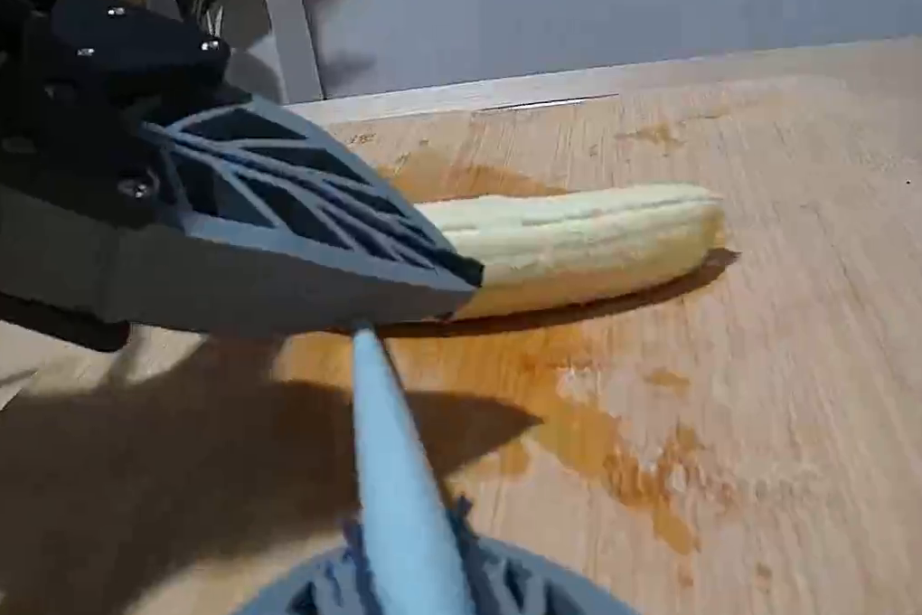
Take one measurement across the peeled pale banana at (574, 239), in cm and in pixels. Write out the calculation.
True size ≈ 2.8 cm
Opposite edges: (568, 193), (583, 305)
Size in pixels = √((583 − 568)² + (305 − 193)²) = 113 px
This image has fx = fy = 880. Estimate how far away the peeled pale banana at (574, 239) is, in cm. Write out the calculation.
Distance from the camera = focal length × true size ÷ size in pixels = 880 × 2.8 ÷ 113 = 21.8 cm
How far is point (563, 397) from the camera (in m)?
0.193
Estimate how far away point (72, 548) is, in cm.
17.5
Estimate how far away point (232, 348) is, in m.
0.239
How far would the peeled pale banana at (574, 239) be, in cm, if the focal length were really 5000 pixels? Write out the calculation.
Distance from the camera = focal length × true size ÷ size in pixels = 5000 × 2.8 ÷ 113 = 123.9 cm
